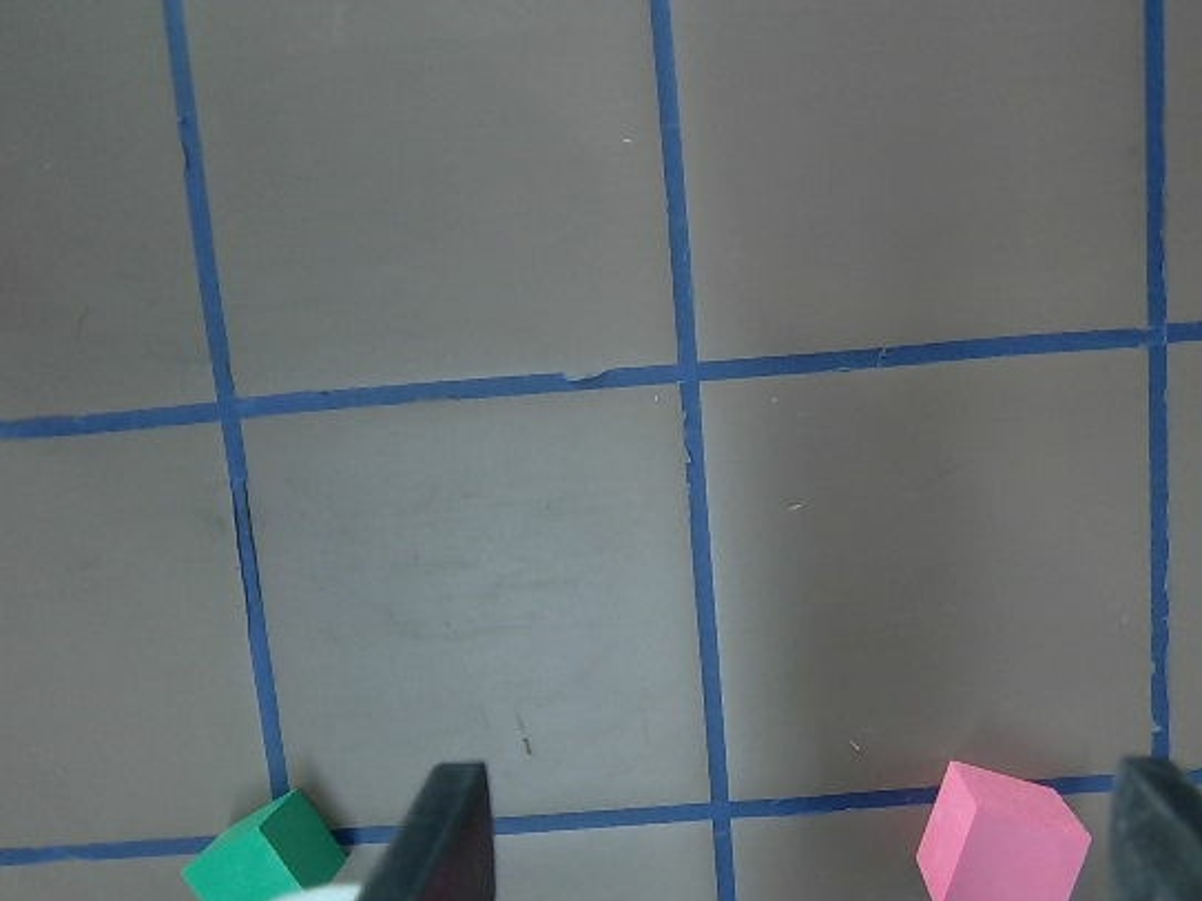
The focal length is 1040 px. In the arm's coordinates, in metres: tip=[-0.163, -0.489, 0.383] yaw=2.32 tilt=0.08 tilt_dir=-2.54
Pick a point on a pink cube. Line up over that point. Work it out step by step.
Pink cube: pixel (1001, 853)
Spot straight below the gripper: (757, 510)
Error right in the picture ~ 0.115 m
Error up in the picture ~ -0.160 m
Picture right, in the arm's axes = (cos(yaw), sin(yaw)) = (cos(2.32), sin(2.32)) = (-0.681, 0.732)
Picture up, in the arm's axes = (-sin(yaw), cos(yaw)) = (-0.732, -0.681)
Move = error right * picture right + error up * picture up = 0.115 * (-0.681, 0.732) + (-0.160) * (-0.732, -0.681) = (0.039, 0.193) m
Target = tip + move = (-0.163, -0.489) + (0.039, 0.193) = (-0.124, -0.296) m
Length of the move = sqrt(0.039**2 + 0.193**2) = 0.197 m
Lined up before moving (within 0.02 m)? 0.197 >= 0.02, so no
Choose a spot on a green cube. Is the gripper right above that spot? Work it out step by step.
Green cube: pixel (277, 853)
Spot straight below the gripper: (757, 510)
Error right in the picture ~ -0.242 m
Error up in the picture ~ -0.166 m
Picture right, in the arm's axes = (cos(yaw), sin(yaw)) = (cos(2.32), sin(2.32)) = (-0.681, 0.732)
Picture up, in the arm's axes = (-sin(yaw), cos(yaw)) = (-0.732, -0.681)
Move = error right * picture right + error up * picture up = -0.242 * (-0.681, 0.732) + (-0.166) * (-0.732, -0.681) = (0.286, -0.064) m
Target = tip + move = (-0.163, -0.489) + (0.286, -0.064) = (0.123, -0.553) m
Length of the move = sqrt(0.286**2 + (-0.064)**2) = 0.293 m
Lined up (within 0.02 m)? 0.293 >= 0.02, so no
